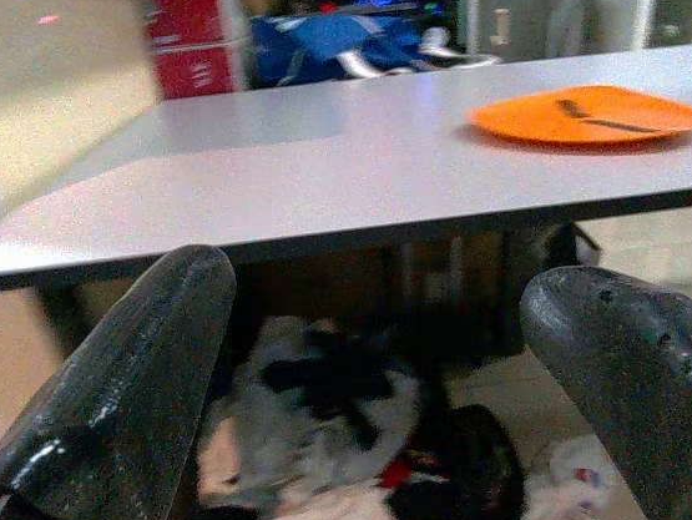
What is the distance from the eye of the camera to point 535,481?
0.952 m

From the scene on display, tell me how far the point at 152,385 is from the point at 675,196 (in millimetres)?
422

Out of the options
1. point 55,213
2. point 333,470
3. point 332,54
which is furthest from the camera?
point 332,54

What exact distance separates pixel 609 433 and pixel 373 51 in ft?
3.754

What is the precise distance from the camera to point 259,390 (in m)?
0.896

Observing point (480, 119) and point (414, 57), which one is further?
point (414, 57)

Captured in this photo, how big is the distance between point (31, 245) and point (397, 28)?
3.209 feet

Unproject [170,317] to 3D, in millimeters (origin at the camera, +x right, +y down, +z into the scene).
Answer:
(-25, 8, 73)

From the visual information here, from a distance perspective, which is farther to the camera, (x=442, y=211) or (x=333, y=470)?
(x=333, y=470)

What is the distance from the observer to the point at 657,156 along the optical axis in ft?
1.477

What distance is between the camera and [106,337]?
2.65 inches

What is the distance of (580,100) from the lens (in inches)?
25.33

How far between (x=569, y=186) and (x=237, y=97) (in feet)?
2.352

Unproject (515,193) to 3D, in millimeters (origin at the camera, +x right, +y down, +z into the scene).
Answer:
(136, -52, 399)

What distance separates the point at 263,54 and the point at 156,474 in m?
1.146

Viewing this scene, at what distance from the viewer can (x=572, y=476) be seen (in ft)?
3.144

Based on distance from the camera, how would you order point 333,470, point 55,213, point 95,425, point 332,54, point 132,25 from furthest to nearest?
point 332,54 > point 132,25 > point 333,470 > point 55,213 > point 95,425

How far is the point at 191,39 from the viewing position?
38.14 inches

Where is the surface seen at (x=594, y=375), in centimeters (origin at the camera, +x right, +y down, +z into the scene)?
(4.0, 1.9, 8.1)

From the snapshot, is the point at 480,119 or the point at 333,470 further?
the point at 333,470

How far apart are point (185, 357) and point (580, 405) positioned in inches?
2.67

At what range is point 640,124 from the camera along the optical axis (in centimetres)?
54.1

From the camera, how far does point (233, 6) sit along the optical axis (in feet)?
3.453
